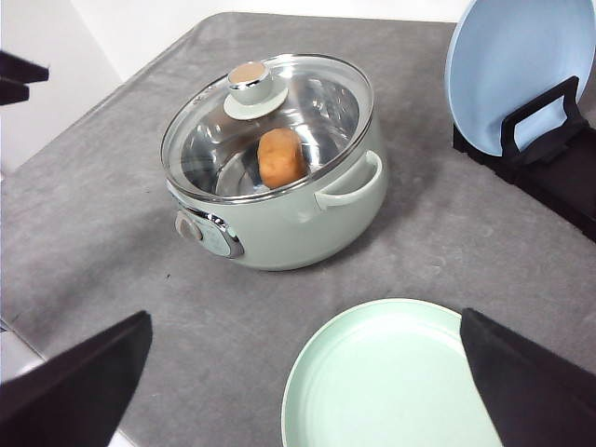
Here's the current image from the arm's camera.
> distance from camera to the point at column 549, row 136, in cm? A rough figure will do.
Estimated at 49 cm.
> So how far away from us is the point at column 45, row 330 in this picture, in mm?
I'd say 527 mm.
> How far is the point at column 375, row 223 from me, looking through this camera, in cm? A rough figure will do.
Looks like 50 cm.
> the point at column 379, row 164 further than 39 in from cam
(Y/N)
N
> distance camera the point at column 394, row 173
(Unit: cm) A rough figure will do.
Somewhere near 55 cm.
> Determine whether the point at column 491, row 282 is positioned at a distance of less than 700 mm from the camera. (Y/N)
Y
